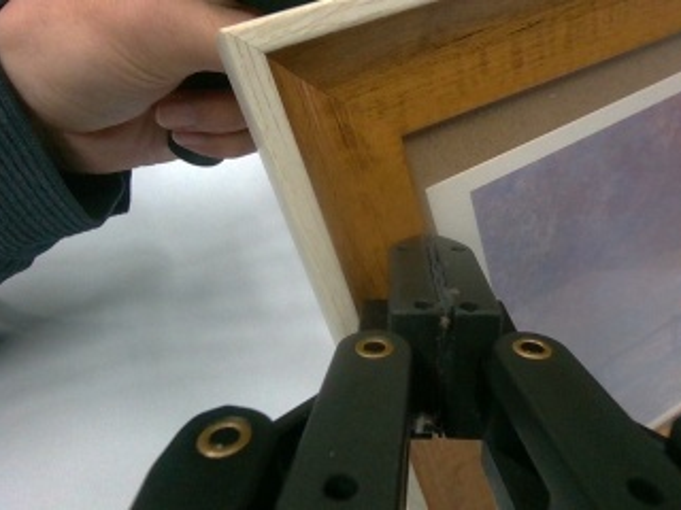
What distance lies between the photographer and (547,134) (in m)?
0.126

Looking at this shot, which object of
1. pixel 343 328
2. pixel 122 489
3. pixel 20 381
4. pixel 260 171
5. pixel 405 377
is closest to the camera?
pixel 405 377

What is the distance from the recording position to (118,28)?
13.5 cm

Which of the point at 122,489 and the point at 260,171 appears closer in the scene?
the point at 122,489

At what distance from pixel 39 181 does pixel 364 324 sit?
14.4 centimetres

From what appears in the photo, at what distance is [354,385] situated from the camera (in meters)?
0.064

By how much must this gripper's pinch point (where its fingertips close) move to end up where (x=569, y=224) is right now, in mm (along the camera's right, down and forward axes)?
(53, -16, 28)

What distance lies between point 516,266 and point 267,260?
0.642 ft

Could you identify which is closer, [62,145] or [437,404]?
[437,404]

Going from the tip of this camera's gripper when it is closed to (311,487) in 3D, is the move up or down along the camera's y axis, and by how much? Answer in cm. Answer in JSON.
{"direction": "down", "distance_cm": 1.8}

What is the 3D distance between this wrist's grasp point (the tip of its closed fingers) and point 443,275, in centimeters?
2.2

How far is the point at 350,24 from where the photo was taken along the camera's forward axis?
8.7 cm

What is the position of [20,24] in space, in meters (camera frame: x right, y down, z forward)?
(-0.098, -0.071, 0.150)

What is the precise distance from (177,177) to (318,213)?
31.6cm

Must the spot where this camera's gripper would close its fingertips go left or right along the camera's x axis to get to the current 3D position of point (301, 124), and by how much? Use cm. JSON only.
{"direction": "left", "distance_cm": 2.6}

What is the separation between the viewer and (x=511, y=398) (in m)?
0.062

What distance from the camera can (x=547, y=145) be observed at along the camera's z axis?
0.124 metres

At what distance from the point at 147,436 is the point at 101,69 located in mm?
173

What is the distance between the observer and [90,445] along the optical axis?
0.237 m

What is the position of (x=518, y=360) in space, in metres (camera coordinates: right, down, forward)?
(0.026, 0.016, 0.066)

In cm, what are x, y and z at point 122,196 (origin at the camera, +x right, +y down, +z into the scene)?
(-9.4, -2.6, 21.0)

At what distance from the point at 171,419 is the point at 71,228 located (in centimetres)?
10.8

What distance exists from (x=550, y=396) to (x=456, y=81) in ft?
0.257

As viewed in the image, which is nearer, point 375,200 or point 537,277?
point 375,200

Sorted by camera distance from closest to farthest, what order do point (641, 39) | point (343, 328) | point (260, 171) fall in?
1. point (343, 328)
2. point (641, 39)
3. point (260, 171)

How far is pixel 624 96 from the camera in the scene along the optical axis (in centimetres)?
13.1

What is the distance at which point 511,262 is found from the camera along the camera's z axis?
0.445 feet
